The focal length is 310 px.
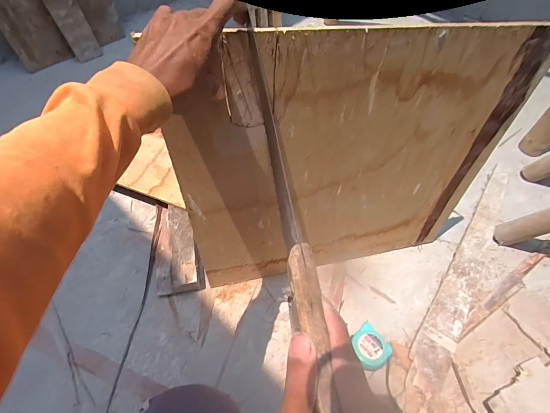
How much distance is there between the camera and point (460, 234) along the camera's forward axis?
857 mm

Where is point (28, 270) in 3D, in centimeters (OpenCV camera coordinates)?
(-14.4, 3.7, 18.1)

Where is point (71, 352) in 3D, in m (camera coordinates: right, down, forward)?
(-0.416, 0.298, 0.631)

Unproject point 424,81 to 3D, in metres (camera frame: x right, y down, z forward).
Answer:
(0.218, -0.183, 0.454)

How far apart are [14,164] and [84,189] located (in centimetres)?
4.0

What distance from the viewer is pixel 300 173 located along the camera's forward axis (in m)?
0.521

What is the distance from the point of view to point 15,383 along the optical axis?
0.592 meters

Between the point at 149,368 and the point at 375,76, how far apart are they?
2.204 ft

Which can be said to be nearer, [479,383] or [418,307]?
[479,383]

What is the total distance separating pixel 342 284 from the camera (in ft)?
2.495

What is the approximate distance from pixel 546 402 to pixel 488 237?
1.230 feet

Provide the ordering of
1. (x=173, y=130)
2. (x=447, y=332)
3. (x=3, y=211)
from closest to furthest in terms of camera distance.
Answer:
1. (x=3, y=211)
2. (x=173, y=130)
3. (x=447, y=332)

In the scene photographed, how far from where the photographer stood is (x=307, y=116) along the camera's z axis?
0.442 meters

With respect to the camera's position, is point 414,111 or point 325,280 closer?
point 414,111

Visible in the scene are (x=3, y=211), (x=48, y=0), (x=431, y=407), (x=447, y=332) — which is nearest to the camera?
(x=3, y=211)

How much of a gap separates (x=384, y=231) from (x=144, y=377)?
1.978 feet

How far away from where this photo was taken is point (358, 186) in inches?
23.31

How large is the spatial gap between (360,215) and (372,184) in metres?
0.085

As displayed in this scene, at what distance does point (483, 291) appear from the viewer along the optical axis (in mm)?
771

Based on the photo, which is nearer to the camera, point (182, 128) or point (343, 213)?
point (182, 128)

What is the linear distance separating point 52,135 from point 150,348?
0.580 meters

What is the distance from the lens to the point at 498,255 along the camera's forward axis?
0.855 m

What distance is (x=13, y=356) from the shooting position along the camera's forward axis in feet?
0.637
